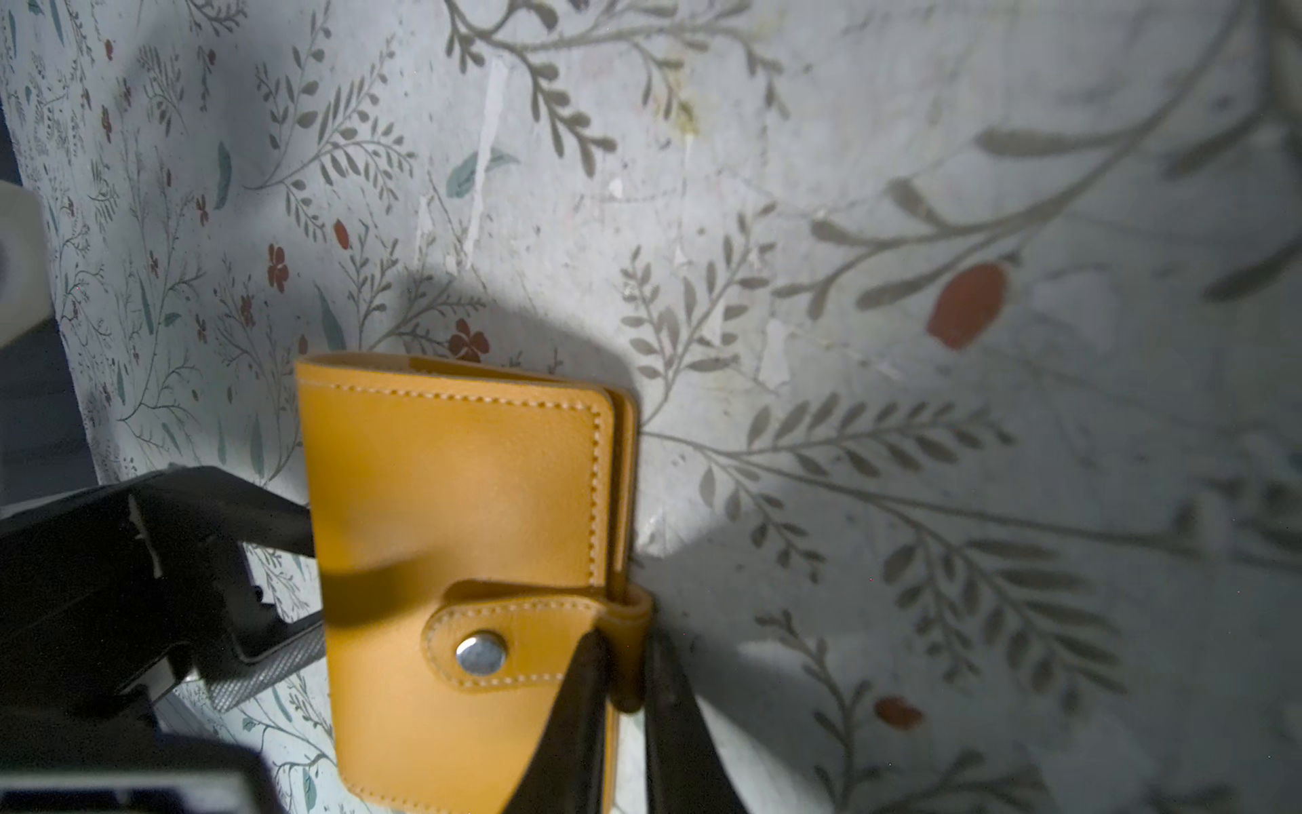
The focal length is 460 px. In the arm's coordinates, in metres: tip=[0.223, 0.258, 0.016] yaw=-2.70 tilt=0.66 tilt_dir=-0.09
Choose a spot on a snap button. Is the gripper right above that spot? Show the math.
Snap button: at (481, 651)
Going straight down, the gripper lands at: (624, 657)
Gap right in the picture ≈ -0.025 m
Gap up in the picture ≈ 0.001 m
Picture right, in the arm's axes = (cos(yaw), sin(yaw)) = (cos(-2.70), sin(-2.70)) = (-0.904, -0.427)
Picture up, in the arm's axes = (-sin(yaw), cos(yaw)) = (0.427, -0.904)
Move = gap right × picture right + gap up × picture up = -0.025 × (-0.904, -0.427) + 0.001 × (0.427, -0.904) = (0.023, 0.010) m
Target = tip + move = (0.223, 0.258) + (0.023, 0.010) = (0.246, 0.268) m
Length of the move = √(0.023² + 0.010²) = 0.025 m
Lined up (within 0.02 m)? 0.025 ≥ 0.02, so no
